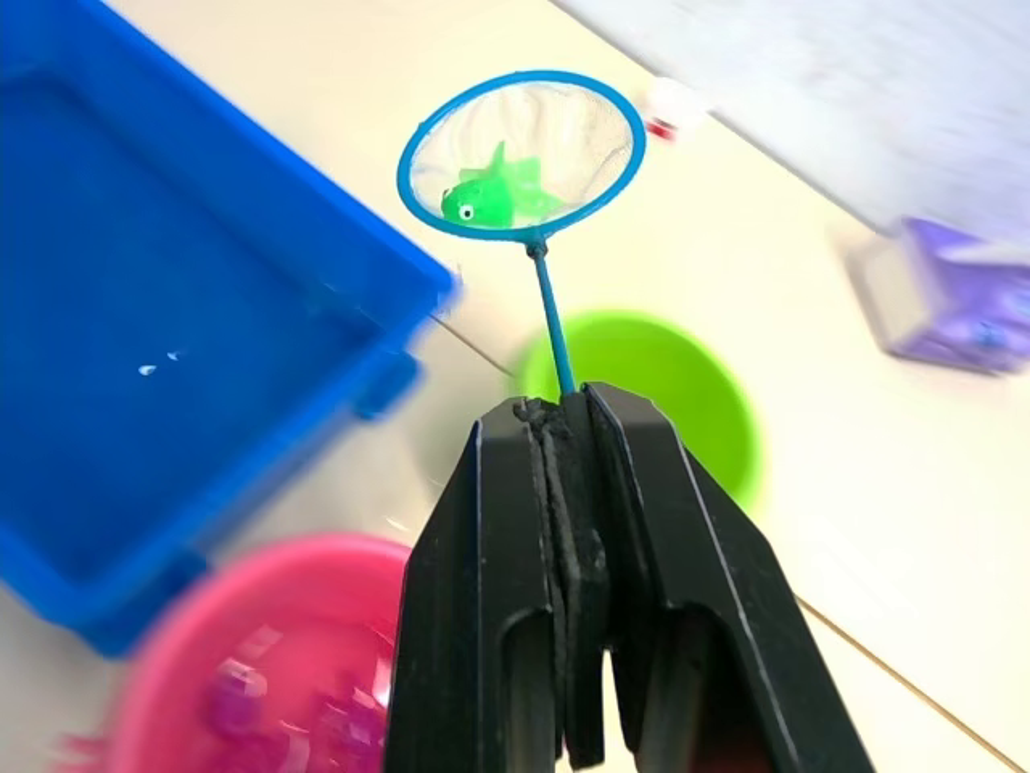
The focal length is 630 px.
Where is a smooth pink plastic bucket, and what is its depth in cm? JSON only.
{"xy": [327, 615], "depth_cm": 23.5}
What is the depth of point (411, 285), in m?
0.287
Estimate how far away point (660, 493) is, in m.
0.066
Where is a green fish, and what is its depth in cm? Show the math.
Location: (491, 194)
Endpoints: (462, 223), (540, 168)
Span in the image = sqrt((540 - 462)^2 + (223 - 168)^2) = 95 px
Physical span ≈ 2.8 cm
Distance = focal length * physical span / span in the image = 630 * 2.8 / 95 = 18.6 cm
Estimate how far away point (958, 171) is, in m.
0.546
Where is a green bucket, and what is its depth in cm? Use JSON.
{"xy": [720, 414], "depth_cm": 29.9}
